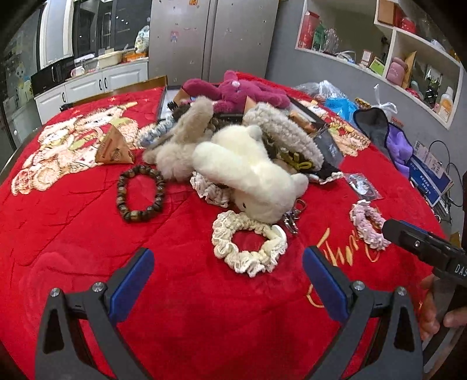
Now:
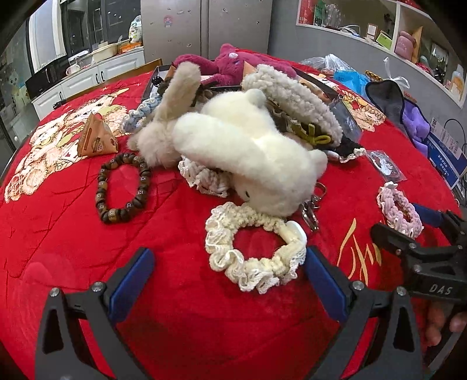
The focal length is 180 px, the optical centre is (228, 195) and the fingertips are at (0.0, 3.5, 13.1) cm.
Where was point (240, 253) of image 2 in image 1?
[236, 246]
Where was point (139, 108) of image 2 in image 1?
[157, 128]
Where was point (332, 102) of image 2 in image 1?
[317, 132]
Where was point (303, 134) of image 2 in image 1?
[289, 160]
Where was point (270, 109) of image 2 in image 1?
[265, 140]
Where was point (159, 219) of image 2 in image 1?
[173, 221]
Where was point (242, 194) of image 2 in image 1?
[239, 205]
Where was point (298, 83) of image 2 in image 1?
[288, 119]
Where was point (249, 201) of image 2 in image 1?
[245, 211]
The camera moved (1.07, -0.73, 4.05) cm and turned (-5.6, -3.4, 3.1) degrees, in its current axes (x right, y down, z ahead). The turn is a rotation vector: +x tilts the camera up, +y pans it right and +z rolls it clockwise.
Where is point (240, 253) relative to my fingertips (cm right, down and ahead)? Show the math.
In image 1: (236, 246)
Lens distortion: small
Without the rotation = (236, 246) rotated by (5.6, 3.4, -3.1) degrees = (249, 227)
Disparity in y = 227 − 253 = -26 px
Pixels from centre = 227 − 195 = 32 px
Depth = (focal length × move down − pixels from centre × move ahead) / disparity = (180 × (-0.73) − 32 × 4.05) / (-26) = (-131.4 − 129.6) / (-26) = -261 / (-26) = 10.0 cm
Right of the camera = (x − centre x) × depth / focal length = (240 − 228) × 10.0 / 180 = 0.7 cm
Down from the camera = (y − centre y) × depth / focal length = (253 − 195) × 10.0 / 180 = 3.2 cm
From the fingertips = (right, down, depth) − fingertips = (0.7, 3.2, 10.0) − (0.0, 3.5, 13.1) = (0.7, -0.3, -3.1) cm
Between the fingers? maybe
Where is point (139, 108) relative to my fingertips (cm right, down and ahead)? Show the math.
In image 1: (157, 128)
Lens distortion: too large to triangulate
Estimated depth ≈ 15.1 cm
Right of the camera ≈ -9.2 cm
Down from the camera ≈ -8.9 cm
From the fingertips = (right, down, depth) − fingertips = (-9.2, -8.9, 15.1) − (0.0, 3.5, 13.1) = (-9.2, -12.4, 2.0) cm
Between the fingers? no
